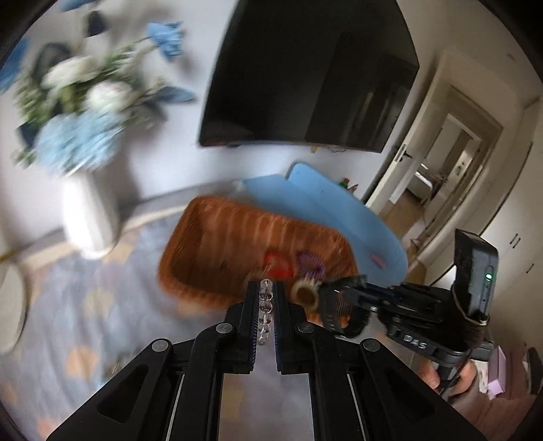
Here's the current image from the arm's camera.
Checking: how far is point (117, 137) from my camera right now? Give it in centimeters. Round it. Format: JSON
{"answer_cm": 16}
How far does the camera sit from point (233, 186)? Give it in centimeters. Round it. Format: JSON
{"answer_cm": 48}
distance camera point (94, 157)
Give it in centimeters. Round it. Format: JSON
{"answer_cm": 15}
